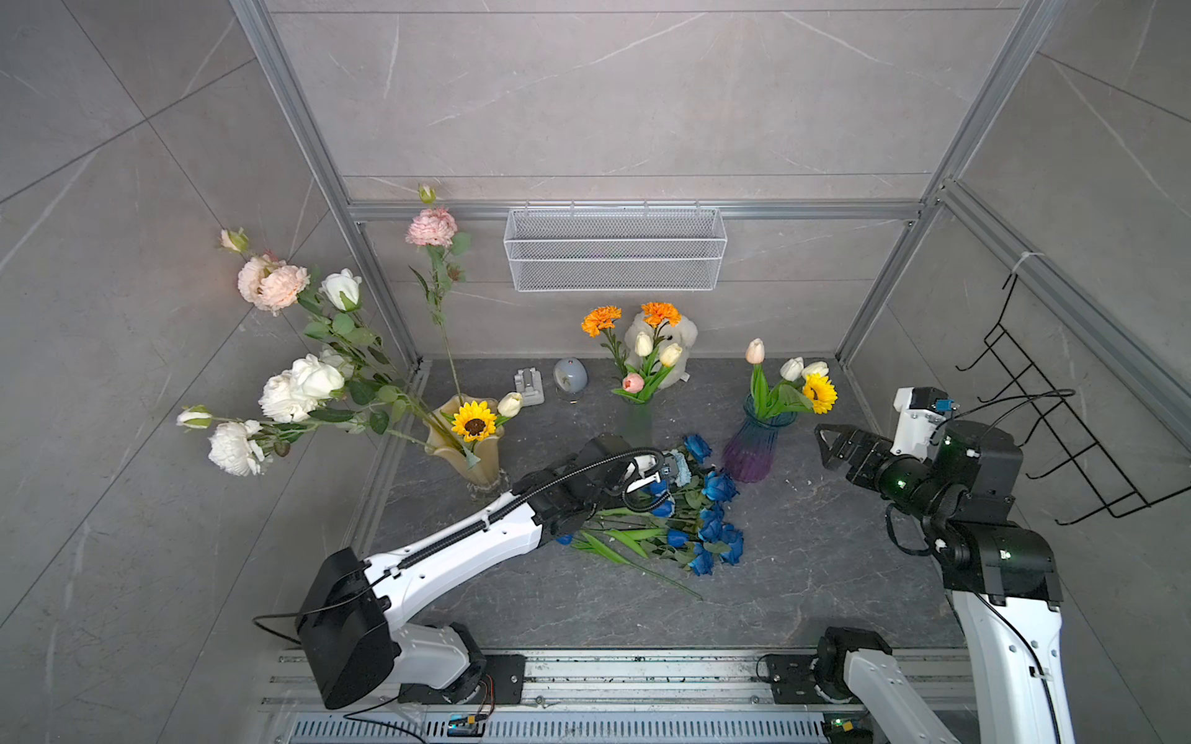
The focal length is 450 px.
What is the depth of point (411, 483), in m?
1.00
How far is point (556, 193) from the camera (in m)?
0.92
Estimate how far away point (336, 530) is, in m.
0.90
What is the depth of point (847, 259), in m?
1.06
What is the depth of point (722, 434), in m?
1.07
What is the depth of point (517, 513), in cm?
52.1
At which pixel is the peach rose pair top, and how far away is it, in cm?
(269, 283), 62.5 cm
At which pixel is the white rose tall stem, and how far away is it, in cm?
(342, 287), 70.2 cm
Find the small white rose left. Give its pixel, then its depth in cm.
(231, 446), 52.6 cm
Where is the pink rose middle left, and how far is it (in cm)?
(431, 227), 74.8 cm
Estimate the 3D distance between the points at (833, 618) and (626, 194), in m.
0.90
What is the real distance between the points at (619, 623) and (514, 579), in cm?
21.4
